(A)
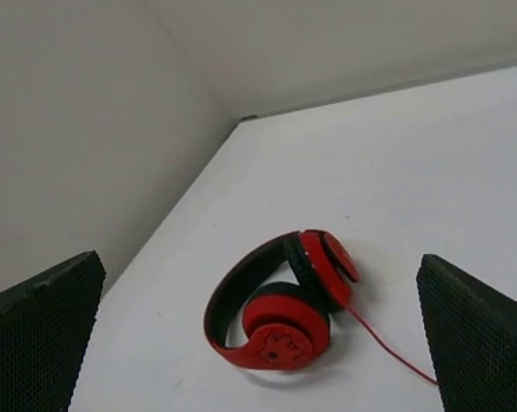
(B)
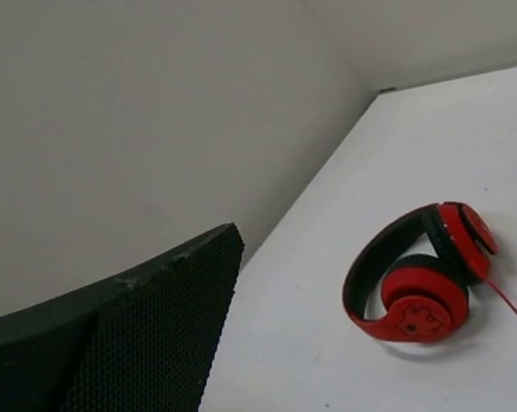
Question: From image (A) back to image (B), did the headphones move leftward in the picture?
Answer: no

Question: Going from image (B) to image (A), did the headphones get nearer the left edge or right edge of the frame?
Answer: left edge

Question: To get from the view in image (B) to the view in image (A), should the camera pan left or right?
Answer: right

